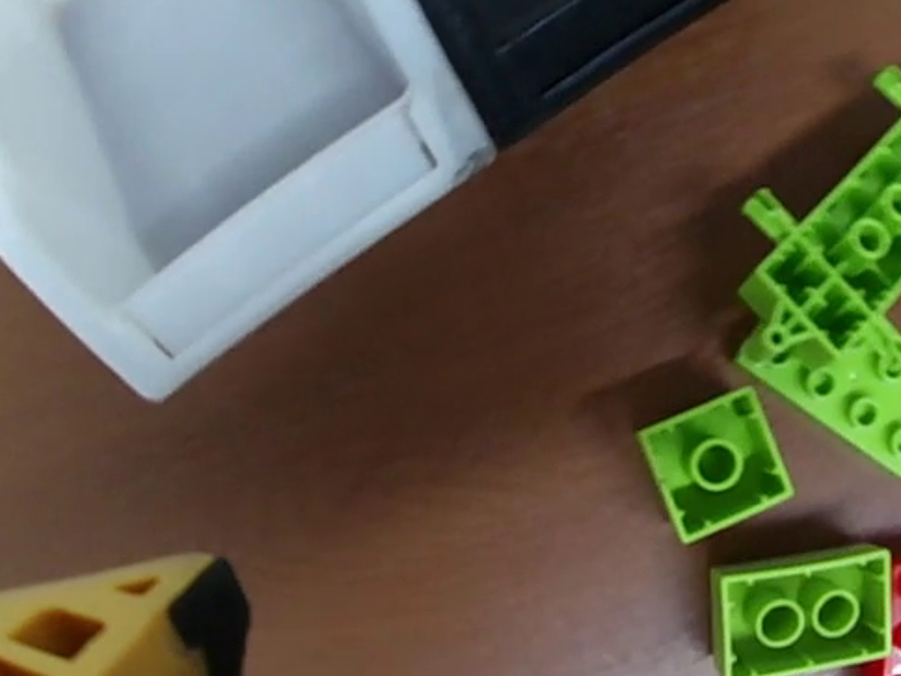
The green brick @ 799,609 doesn't move. Which direction in the frame, up or down, does the green legos @ 870,252 have to travel to reach it? down
left or right: the green legos @ 870,252 position relative to gripper in the image? right
Is the green brick @ 799,609 to the left of the tool center point of the end effector? Reply YES or NO. NO
